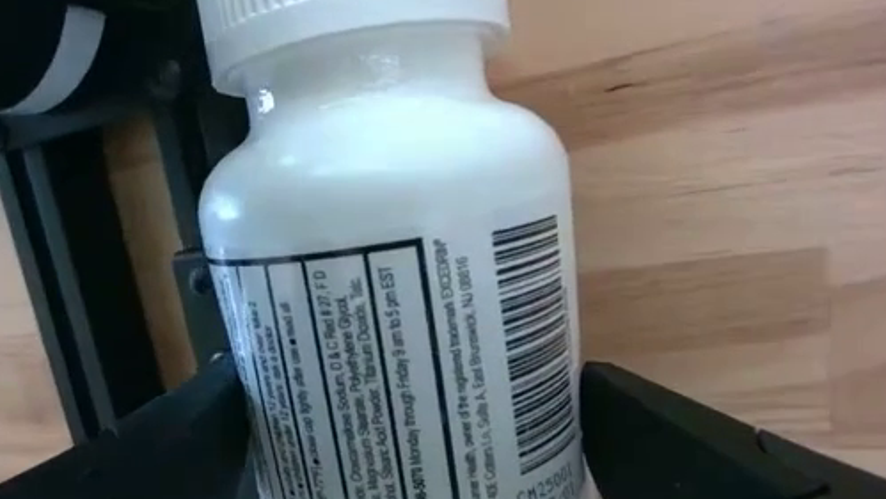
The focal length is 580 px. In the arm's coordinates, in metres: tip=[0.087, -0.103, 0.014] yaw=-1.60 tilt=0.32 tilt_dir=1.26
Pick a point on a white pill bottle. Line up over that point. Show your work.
White pill bottle: at (386, 293)
Spot straight below the gripper: (416, 381)
Gap right in the picture ≈ 0.001 m
Gap up in the picture ≈ 0.025 m
Picture right, in the arm's axes = (cos(yaw), sin(yaw)) = (cos(-1.60), sin(-1.60)) = (-0.029, -1.000)
Picture up, in the arm's axes = (-sin(yaw), cos(yaw)) = (1.000, -0.029)
Move = gap right × picture right + gap up × picture up = 0.001 × (-0.029, -1.000) + 0.025 × (1.000, -0.029) = (0.025, -0.002) m
Target = tip + move = (0.087, -0.103) + (0.025, -0.002) = (0.112, -0.105) m
Length of the move = √(0.025² + (-0.002)²) = 0.025 m
Lined up already (within 0.02 m)? 0.025 ≥ 0.02, so no
